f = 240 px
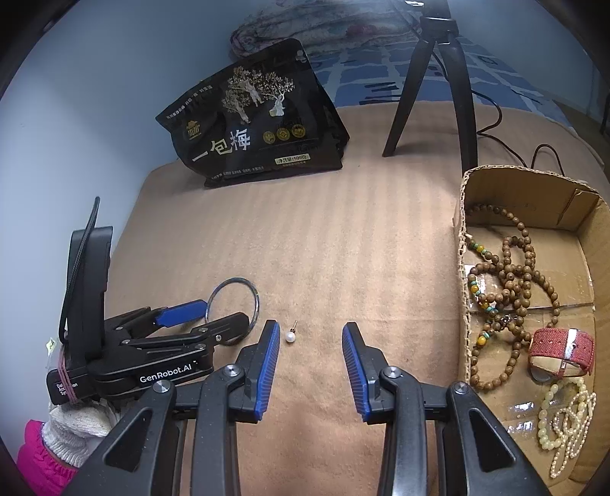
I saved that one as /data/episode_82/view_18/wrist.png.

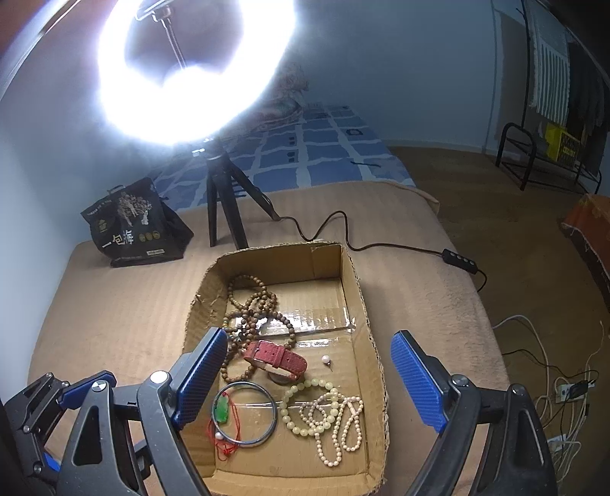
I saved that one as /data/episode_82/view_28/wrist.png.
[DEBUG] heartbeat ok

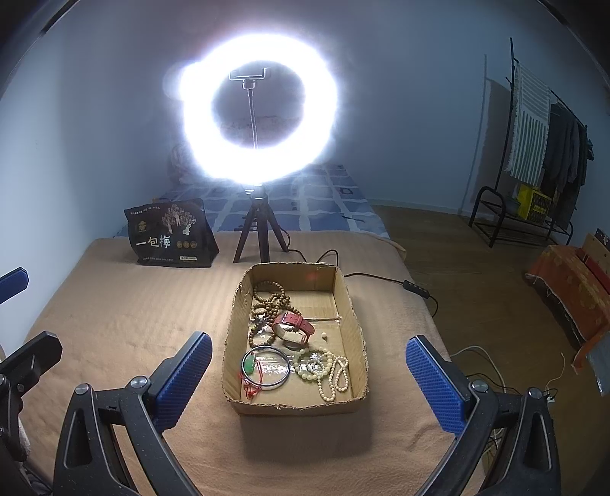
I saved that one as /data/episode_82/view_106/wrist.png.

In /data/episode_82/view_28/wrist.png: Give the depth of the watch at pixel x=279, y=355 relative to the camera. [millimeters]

192

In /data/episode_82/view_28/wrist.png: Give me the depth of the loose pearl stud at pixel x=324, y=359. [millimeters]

235

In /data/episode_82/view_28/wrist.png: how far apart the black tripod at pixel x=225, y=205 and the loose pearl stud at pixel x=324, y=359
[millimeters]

231

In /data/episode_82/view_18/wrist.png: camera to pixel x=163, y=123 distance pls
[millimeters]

249

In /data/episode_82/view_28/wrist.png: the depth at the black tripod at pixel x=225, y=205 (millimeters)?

298

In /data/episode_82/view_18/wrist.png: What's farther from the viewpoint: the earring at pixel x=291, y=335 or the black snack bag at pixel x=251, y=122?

black snack bag

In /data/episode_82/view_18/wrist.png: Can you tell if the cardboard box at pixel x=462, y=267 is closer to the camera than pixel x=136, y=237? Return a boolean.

true

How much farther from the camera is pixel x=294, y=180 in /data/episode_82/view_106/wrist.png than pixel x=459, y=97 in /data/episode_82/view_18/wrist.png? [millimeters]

1001

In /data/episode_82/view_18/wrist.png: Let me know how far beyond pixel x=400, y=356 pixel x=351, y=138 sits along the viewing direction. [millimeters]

130

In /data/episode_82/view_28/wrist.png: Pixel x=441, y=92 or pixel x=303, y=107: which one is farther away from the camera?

pixel x=441, y=92

